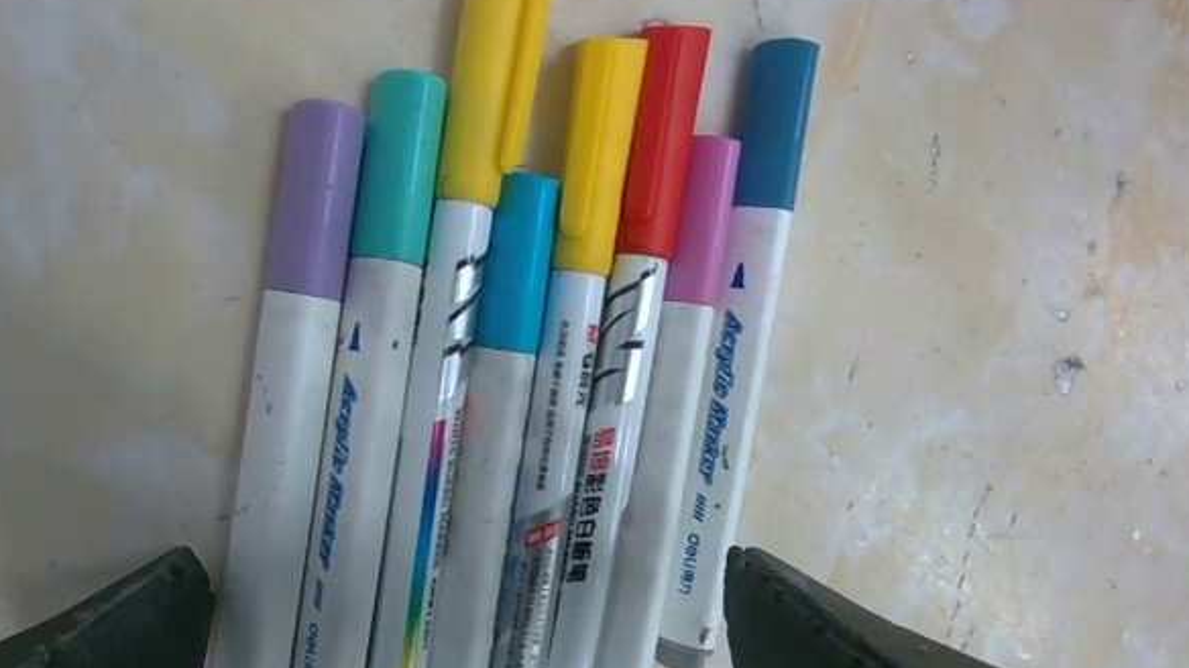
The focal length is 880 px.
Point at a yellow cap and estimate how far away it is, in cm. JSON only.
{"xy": [503, 25], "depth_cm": 14.1}
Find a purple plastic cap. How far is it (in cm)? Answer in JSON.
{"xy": [322, 123], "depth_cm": 13.8}
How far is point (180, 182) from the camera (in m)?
0.141
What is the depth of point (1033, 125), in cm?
18.9
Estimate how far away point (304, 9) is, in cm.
14.2
